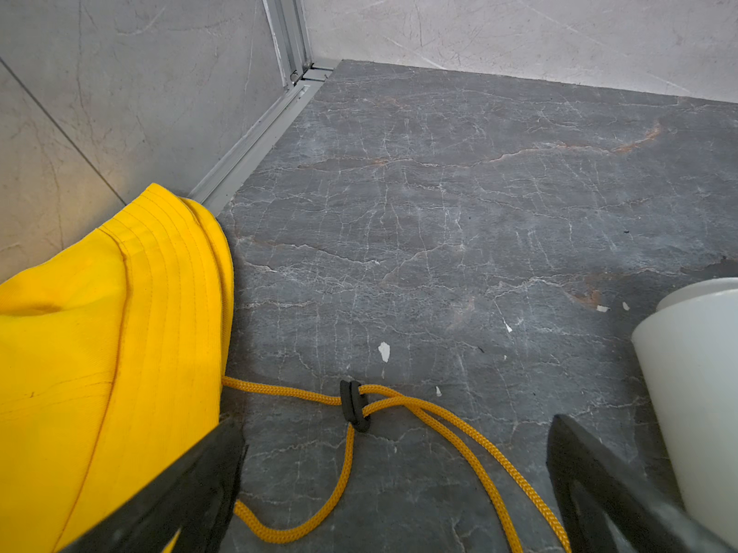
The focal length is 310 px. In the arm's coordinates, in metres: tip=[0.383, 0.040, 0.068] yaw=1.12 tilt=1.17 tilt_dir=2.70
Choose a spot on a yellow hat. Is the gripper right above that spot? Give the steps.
Yellow hat: at (71, 358)
Going straight down, the gripper lands at: (395, 471)
Offset right in the picture ≈ -0.152 m
Offset up in the picture ≈ 0.039 m
Picture right, in the arm's axes = (cos(yaw), sin(yaw)) = (cos(1.12), sin(1.12)) = (0.436, 0.900)
Picture up, in the arm's axes = (-sin(yaw), cos(yaw)) = (-0.900, 0.436)
Move = offset right * picture right + offset up * picture up = -0.152 * (0.436, 0.900) + 0.039 * (-0.900, 0.436) = (-0.101, -0.120) m
Goal = tip + move = (0.383, 0.040) + (-0.101, -0.120) = (0.282, -0.080) m
Distance to move = sqrt((-0.101)^2 + (-0.120)^2) = 0.157 m
Lined up (within 0.02 m)? 0.157 >= 0.02, so no
